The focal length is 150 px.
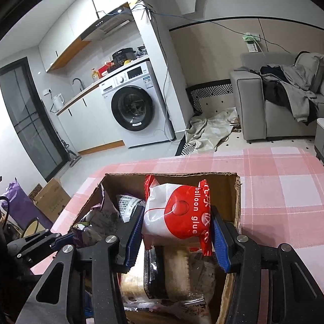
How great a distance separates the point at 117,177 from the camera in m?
0.224

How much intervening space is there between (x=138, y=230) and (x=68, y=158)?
270.1cm

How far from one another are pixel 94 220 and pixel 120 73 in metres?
1.510

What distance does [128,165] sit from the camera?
0.480m

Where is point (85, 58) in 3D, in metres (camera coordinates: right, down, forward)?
(-1.264, -1.660, 1.812)

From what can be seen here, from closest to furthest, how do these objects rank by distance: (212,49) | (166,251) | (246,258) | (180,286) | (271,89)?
1. (246,258)
2. (180,286)
3. (166,251)
4. (271,89)
5. (212,49)

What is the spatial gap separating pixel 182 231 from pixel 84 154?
266.6 centimetres

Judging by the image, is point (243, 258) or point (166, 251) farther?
point (166, 251)

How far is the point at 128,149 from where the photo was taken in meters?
1.841

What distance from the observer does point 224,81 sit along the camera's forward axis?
153.1 centimetres

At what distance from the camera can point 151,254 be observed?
0.336 ft

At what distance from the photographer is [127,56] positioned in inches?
57.63

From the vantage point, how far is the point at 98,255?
6.1cm

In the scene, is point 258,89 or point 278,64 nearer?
point 258,89

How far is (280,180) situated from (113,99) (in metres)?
1.606

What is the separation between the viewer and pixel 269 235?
0.152m

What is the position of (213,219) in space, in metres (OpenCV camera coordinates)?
(0.036, 0.041, 0.098)

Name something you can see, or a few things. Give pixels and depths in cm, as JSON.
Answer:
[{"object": "red-and-white packet", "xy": [176, 214], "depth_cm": 10.5}]
